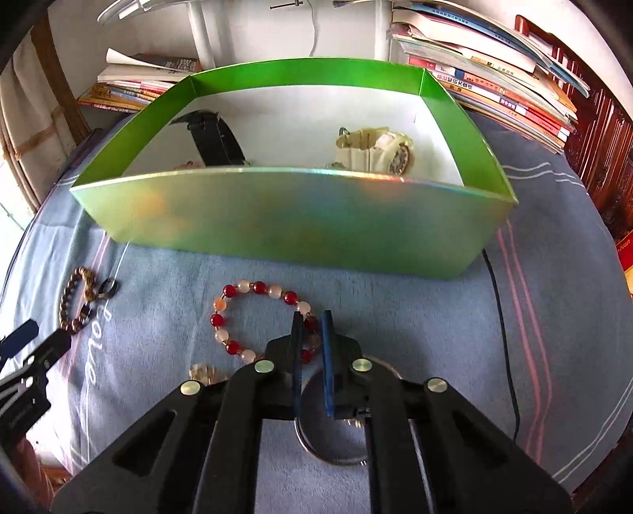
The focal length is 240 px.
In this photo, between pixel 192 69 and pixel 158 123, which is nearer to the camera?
pixel 158 123

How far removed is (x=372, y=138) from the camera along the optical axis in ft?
0.614

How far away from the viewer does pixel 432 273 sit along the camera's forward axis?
133 millimetres

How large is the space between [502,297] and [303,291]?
0.135m

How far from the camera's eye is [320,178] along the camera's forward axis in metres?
0.086

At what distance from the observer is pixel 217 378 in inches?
4.53

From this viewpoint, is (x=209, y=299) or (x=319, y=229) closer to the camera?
(x=319, y=229)

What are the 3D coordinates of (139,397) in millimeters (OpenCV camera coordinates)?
(-110, 89, 106)

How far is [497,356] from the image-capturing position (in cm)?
10.8

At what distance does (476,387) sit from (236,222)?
16.2cm

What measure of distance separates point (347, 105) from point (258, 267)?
0.675 ft

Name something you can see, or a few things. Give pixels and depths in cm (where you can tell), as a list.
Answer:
- black watch [216,138]: 13.4 cm
- cream watch [376,152]: 14.8 cm
- green box [293,222]: 11.1 cm
- silver bangle [332,461]

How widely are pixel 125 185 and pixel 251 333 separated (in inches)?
4.35

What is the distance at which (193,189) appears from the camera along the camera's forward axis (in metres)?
0.099

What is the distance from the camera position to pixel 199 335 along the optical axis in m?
0.129

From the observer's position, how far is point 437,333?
122 millimetres

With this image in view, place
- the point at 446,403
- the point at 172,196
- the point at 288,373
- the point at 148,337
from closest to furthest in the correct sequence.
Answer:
the point at 446,403, the point at 288,373, the point at 172,196, the point at 148,337

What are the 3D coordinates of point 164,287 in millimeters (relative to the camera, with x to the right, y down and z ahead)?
(-103, 21, 146)
